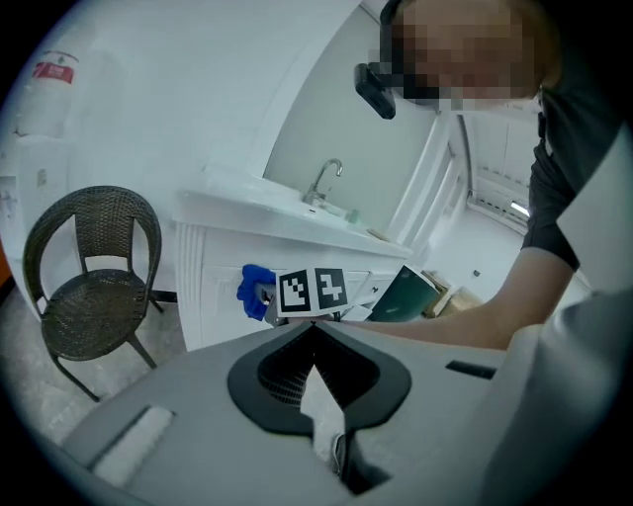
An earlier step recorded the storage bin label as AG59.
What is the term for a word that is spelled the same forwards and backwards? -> Such a word is called a palindrome.
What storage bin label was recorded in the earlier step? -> The recorded storage bin label was AG59.
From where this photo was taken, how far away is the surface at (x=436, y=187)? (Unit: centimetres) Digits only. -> 179.4
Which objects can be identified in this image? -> A chair, a sink with a faucet, a mirror, a white cabinet, a blue item, black-and-white square markers and a person are in view.
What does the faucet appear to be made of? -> The faucet appears to be made of shiny metal.
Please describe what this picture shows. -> A wide-angle view shows a person reaching across a grey surface with a dark opening, inside a pale room furnished with a washbasin and a seat.
